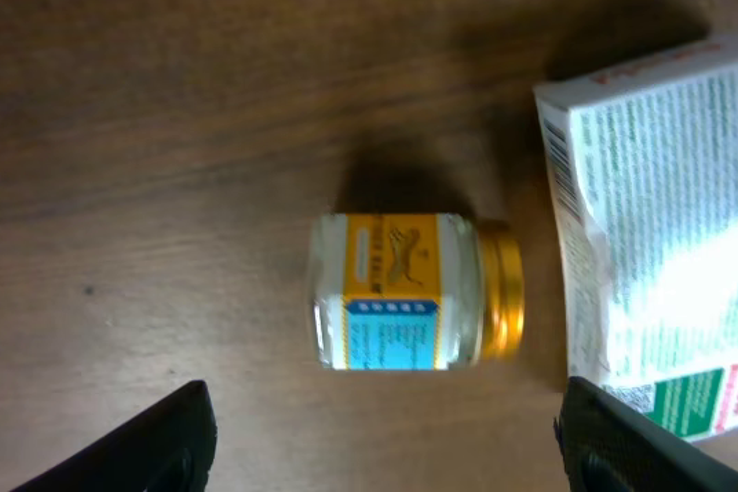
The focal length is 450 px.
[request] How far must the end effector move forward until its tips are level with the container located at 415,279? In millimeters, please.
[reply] 19 millimeters
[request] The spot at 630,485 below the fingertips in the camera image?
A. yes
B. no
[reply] A.
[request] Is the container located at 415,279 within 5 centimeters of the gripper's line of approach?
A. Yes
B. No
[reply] A.
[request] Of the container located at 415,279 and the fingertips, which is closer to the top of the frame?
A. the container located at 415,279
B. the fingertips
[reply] A.
